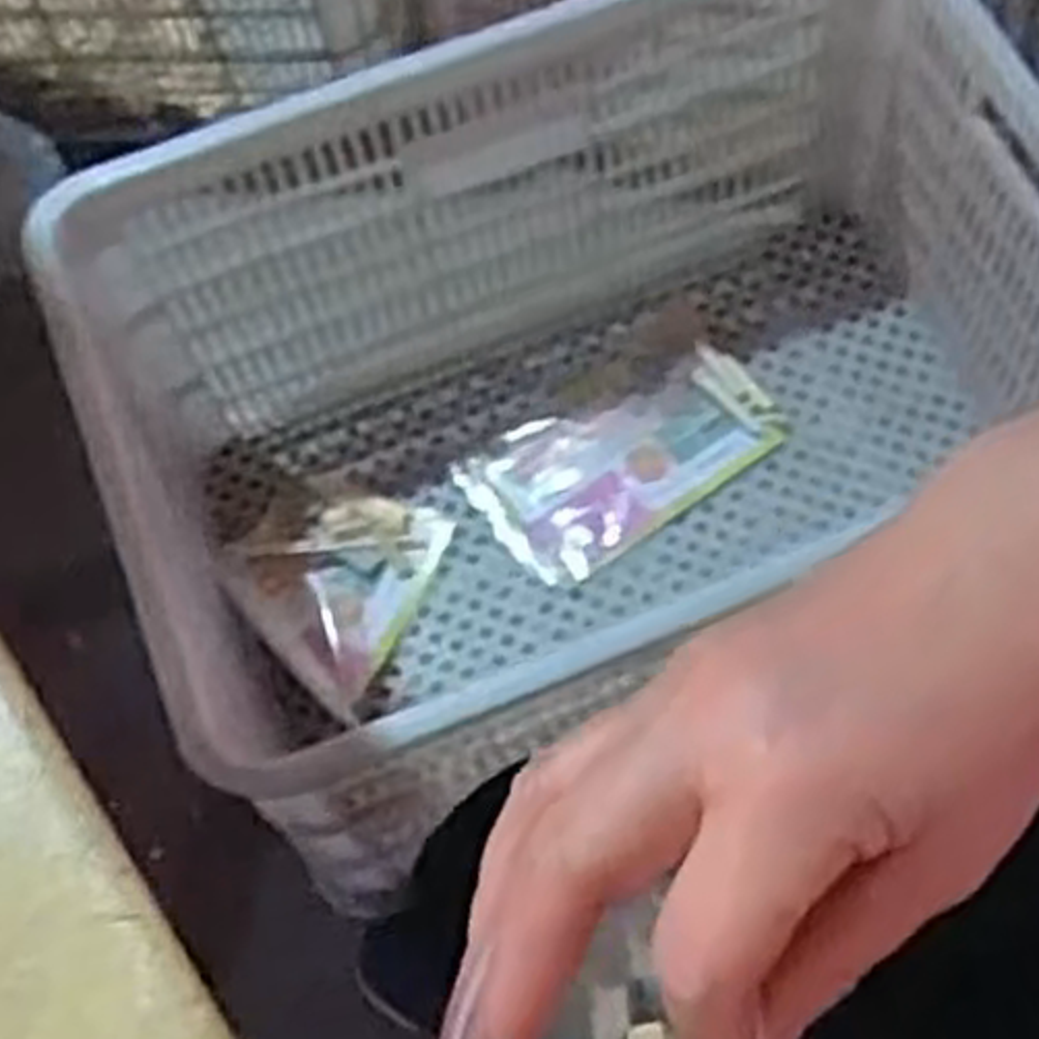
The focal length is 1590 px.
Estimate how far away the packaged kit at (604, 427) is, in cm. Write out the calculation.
Endpoints: (501, 546), (737, 360)
Physical size ≈ 23.2 cm
Size in the image = √((737 − 501)² + (546 − 360)²) = 300 px
Distance from the camera = focal length × physical size ÷ size in the image = 1590 × 23.2 ÷ 300 = 123.0 cm
